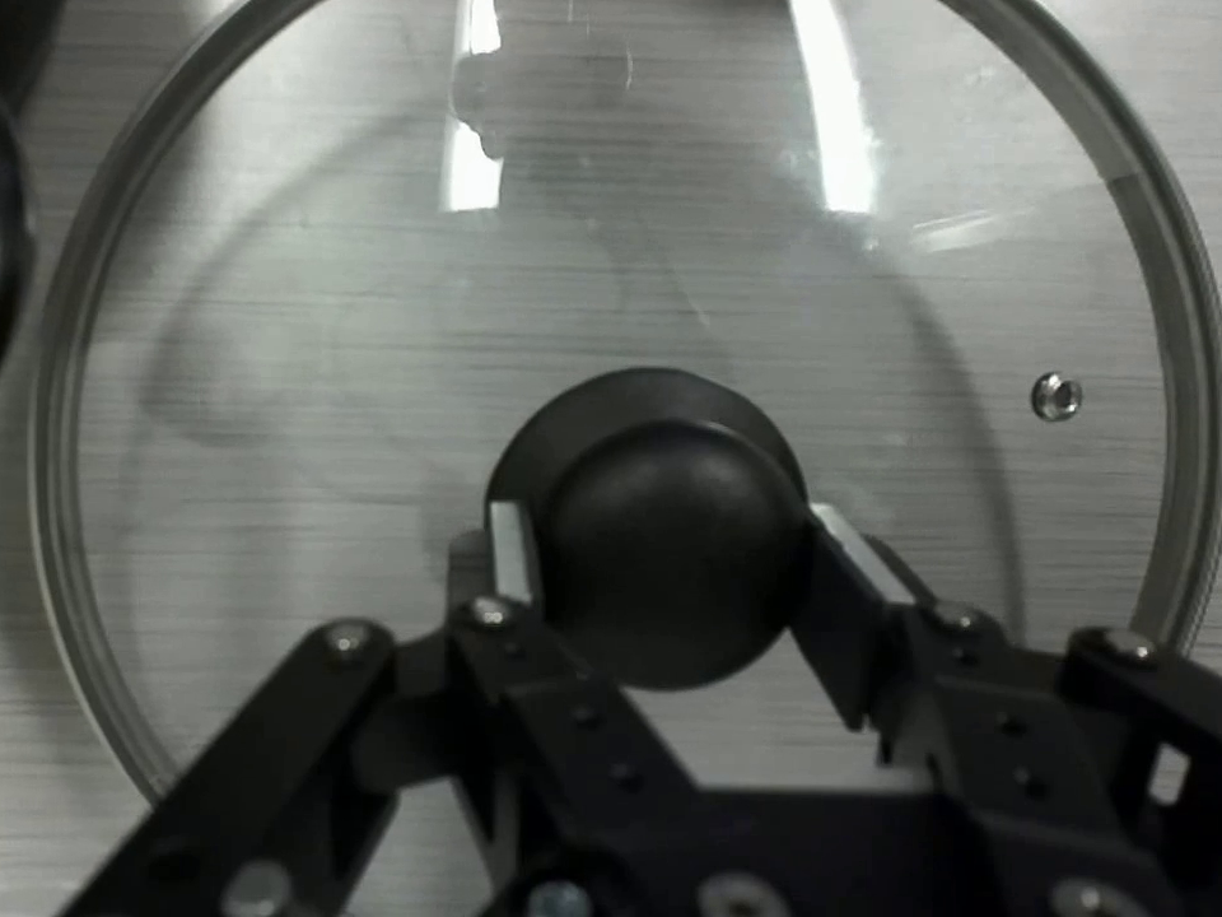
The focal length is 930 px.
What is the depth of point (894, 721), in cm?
12.8
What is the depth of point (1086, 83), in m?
0.186
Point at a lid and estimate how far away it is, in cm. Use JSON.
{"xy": [826, 201], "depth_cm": 22.7}
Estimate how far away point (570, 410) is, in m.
0.164
